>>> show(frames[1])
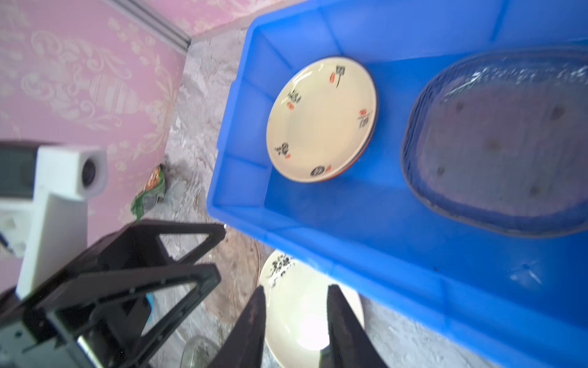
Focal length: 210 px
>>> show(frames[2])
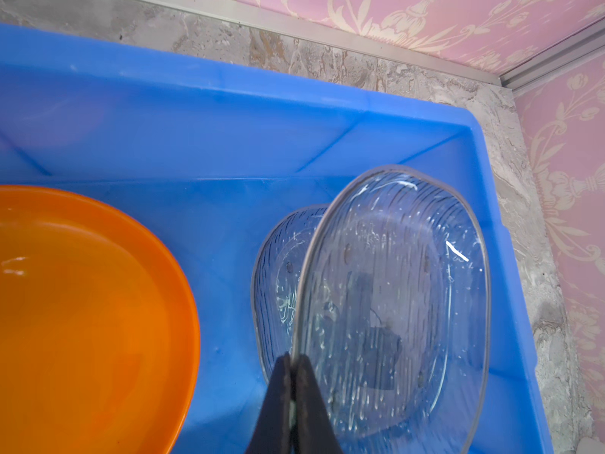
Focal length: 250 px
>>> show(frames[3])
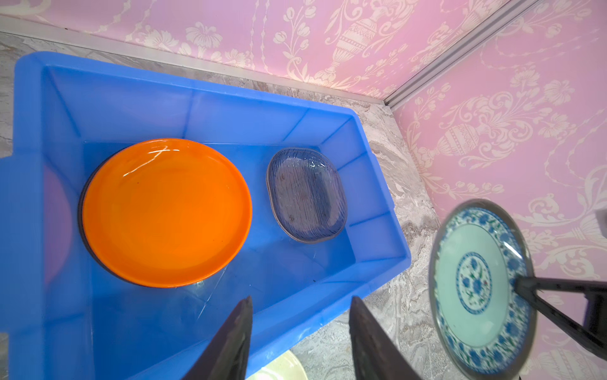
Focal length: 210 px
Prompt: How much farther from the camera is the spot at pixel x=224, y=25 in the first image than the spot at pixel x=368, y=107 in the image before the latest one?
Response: 15.0 inches.

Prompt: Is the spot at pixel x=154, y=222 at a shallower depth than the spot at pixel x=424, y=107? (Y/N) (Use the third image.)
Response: Y.

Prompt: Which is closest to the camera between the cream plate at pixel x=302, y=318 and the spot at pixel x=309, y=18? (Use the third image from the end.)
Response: The spot at pixel x=309, y=18.

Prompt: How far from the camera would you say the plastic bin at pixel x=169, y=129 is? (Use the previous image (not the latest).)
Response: Around 4.3 inches.

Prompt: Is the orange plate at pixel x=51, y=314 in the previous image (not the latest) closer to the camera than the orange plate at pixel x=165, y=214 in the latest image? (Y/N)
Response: Y.

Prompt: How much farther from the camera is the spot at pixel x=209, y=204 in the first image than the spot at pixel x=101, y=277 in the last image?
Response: 2.8 inches.

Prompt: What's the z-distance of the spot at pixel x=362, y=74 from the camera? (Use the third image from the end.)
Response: Around 9.2 inches.

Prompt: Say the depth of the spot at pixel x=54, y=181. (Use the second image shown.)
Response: Around 5.2 inches.

